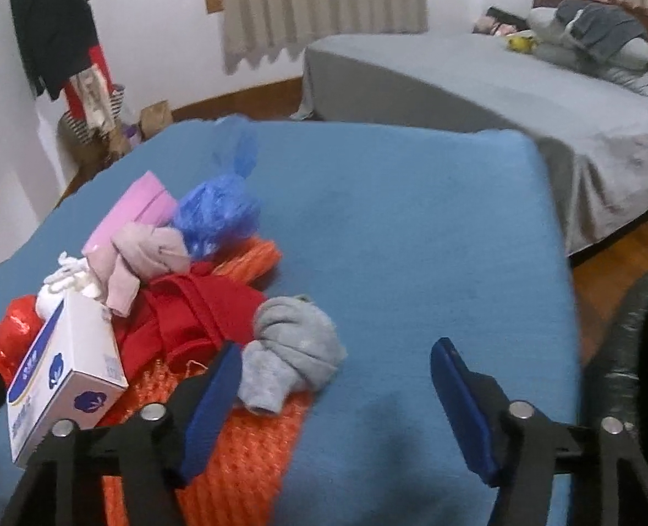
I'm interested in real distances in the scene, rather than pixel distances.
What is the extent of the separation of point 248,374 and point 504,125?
73.5 centimetres

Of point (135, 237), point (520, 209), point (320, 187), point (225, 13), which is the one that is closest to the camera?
point (135, 237)

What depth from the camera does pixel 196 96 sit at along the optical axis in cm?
210.5

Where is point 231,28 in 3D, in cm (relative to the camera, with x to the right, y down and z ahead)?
(-64.2, -157.1, 181.5)

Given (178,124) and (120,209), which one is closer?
(120,209)

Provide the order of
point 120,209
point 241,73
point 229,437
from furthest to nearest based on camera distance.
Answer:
point 241,73, point 120,209, point 229,437

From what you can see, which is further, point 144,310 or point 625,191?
point 625,191

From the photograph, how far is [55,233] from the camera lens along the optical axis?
1.077 ft

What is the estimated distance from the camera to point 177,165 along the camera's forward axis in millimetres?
398

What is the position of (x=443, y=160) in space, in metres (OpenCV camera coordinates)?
(0.123, -0.106, 0.322)

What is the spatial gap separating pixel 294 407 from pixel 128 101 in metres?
2.561

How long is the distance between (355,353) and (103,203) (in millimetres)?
374

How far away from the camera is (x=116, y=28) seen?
154.5cm

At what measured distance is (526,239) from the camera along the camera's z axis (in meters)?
0.222

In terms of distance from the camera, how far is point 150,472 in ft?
0.172

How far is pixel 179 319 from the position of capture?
0.523 ft

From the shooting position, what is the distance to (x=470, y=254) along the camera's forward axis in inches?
8.60

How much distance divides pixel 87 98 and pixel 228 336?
5.424 feet

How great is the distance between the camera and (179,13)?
1.659 m

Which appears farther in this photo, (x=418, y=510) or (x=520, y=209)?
(x=520, y=209)

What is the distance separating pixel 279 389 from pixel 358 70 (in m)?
1.390

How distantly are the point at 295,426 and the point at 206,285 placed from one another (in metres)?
0.084

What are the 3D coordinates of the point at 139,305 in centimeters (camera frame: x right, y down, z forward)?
(-10.0, 2.3, 16.4)
